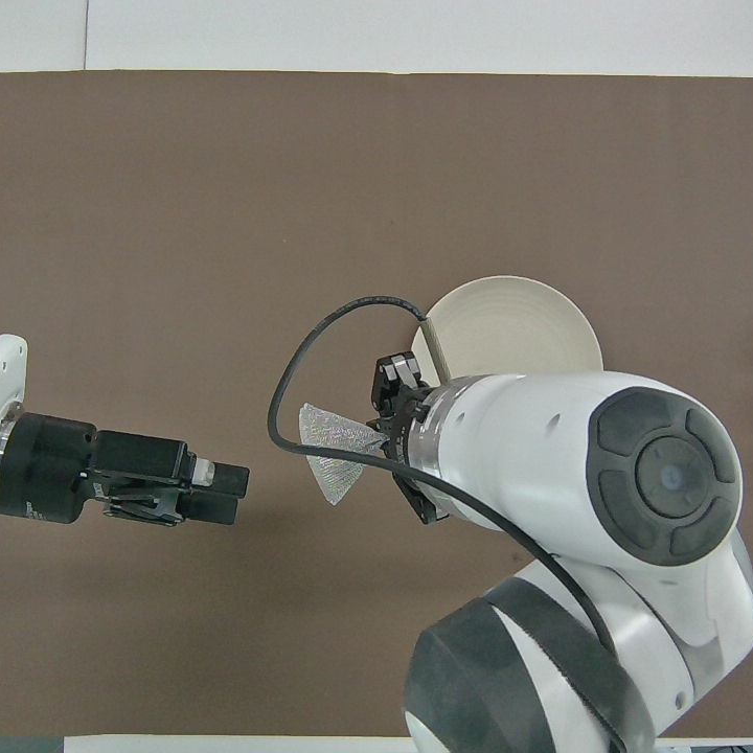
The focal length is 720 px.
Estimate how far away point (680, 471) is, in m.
0.28
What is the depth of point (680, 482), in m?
0.28
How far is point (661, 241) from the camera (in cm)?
88.0
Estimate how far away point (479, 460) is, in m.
0.34
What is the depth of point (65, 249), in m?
0.88
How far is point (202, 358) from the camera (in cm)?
86.3
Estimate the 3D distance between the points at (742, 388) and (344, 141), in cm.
56.5
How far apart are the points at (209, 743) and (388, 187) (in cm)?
68.3
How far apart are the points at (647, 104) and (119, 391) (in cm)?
73.7
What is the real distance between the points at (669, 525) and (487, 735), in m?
0.11
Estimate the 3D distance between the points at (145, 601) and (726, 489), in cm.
71.6
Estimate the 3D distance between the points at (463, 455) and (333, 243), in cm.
56.4
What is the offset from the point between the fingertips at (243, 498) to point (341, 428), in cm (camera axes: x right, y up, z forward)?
7.4, 5.2, 2.0
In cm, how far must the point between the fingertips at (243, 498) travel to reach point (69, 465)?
12.6
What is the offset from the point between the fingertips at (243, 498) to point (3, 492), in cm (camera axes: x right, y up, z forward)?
-15.0, 1.5, -6.4
